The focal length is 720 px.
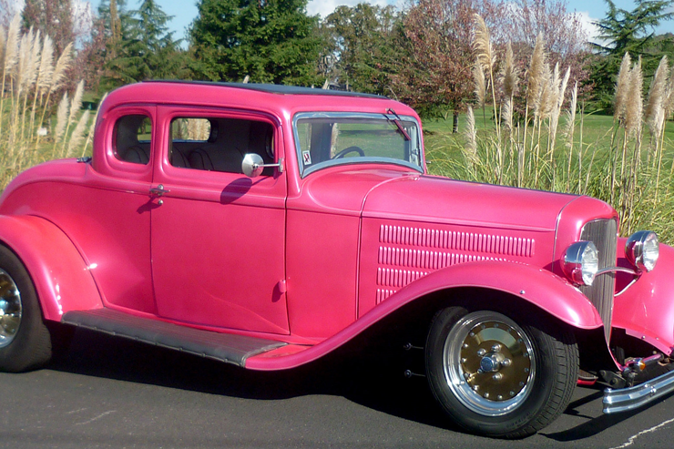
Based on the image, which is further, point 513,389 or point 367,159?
point 367,159

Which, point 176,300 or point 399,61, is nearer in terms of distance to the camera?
point 176,300

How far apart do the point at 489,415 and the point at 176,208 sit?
7.18 ft

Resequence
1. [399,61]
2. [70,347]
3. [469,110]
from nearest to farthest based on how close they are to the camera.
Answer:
1. [70,347]
2. [469,110]
3. [399,61]

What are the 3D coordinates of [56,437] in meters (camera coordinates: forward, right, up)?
(3.63, -1.42, -1.08)

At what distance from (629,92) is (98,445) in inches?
207

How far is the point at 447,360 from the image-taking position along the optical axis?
3697 millimetres

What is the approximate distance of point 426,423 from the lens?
3.87 m

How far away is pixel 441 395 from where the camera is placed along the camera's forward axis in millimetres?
3696

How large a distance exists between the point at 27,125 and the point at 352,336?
6682 millimetres

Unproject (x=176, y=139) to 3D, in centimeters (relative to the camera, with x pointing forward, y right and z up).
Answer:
(473, -106, 56)

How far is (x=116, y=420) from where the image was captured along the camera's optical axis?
3.87 meters

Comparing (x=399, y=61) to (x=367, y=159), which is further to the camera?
(x=399, y=61)

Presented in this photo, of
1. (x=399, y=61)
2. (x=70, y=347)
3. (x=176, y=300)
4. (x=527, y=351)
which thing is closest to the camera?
(x=527, y=351)

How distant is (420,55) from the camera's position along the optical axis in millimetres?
24748

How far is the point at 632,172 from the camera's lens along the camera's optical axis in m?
6.53

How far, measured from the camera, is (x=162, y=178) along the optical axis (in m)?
4.45

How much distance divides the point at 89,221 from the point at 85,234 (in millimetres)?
94

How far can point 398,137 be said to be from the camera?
16.2 feet

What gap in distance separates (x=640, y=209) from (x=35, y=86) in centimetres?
691

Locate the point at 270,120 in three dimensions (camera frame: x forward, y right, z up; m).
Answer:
(4.24, -0.39, 0.61)

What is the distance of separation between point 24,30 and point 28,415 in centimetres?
3683

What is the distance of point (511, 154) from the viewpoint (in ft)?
22.9
